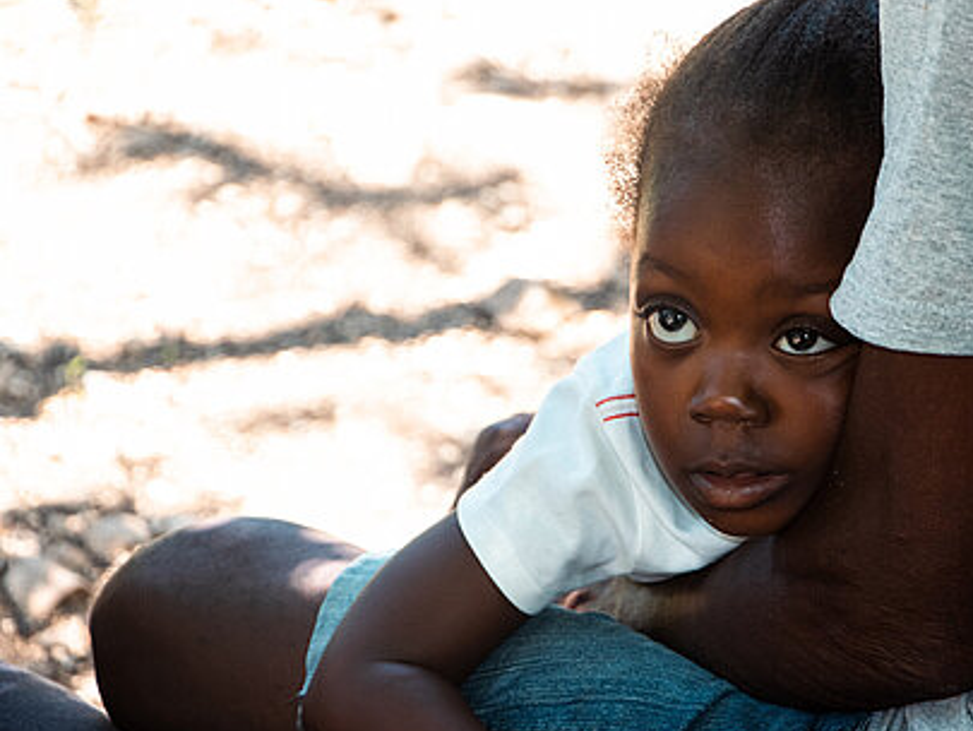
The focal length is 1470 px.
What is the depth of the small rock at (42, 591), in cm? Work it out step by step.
Opposite edges: (18, 619), (73, 570)
Actual span ≈ 13.3 cm
Span in pixels = sqrt((73 - 18)^2 + (619 - 570)^2) = 74 px
Depth = focal length * actual span / span in pixels = 1470 * 13.3 / 74 = 264.2 cm
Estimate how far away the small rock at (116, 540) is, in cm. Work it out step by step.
Opposite edges: (89, 550), (142, 517)
Actual span ≈ 11.7 cm
Span in pixels = sqrt((142 - 89)^2 + (550 - 517)^2) = 62 px
Depth = focal length * actual span / span in pixels = 1470 * 11.7 / 62 = 277.4 cm
